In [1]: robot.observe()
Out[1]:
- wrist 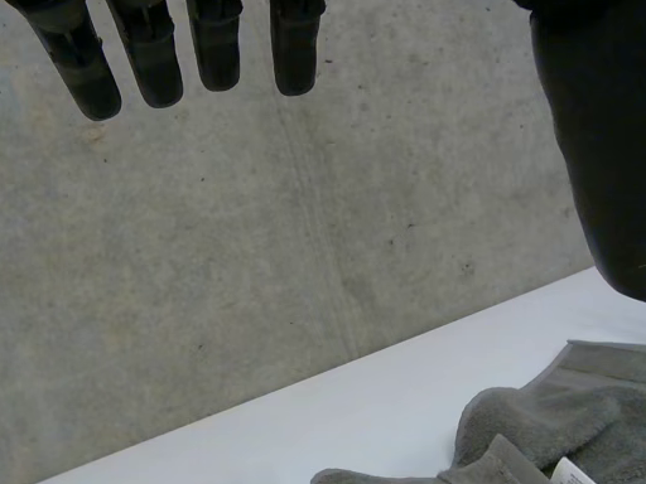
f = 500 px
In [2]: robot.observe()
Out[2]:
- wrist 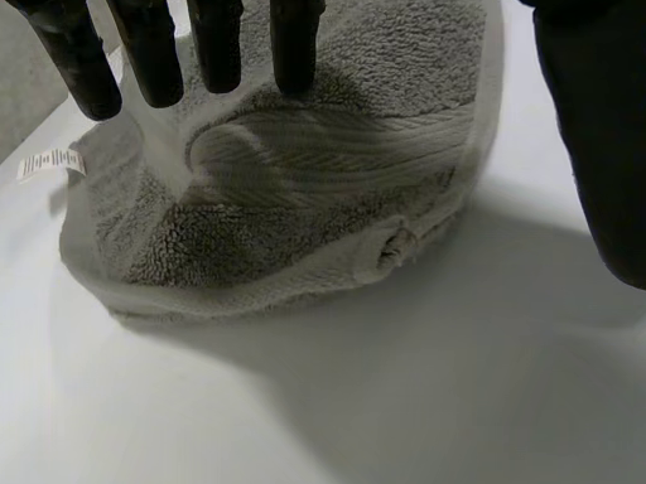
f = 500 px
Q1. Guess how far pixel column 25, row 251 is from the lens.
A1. 33.3 centimetres

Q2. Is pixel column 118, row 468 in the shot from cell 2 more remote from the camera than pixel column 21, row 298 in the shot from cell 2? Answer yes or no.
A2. No

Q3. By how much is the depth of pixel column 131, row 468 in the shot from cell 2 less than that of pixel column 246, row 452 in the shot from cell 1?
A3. 41.0 centimetres

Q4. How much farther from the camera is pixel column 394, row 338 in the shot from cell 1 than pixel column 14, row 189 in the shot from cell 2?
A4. 29.7 centimetres

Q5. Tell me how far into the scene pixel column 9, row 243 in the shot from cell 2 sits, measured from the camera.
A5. 36.4 centimetres

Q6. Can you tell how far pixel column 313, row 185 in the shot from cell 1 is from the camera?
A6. 70.1 centimetres

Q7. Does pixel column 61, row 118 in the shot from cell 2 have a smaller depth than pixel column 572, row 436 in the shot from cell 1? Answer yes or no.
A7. No

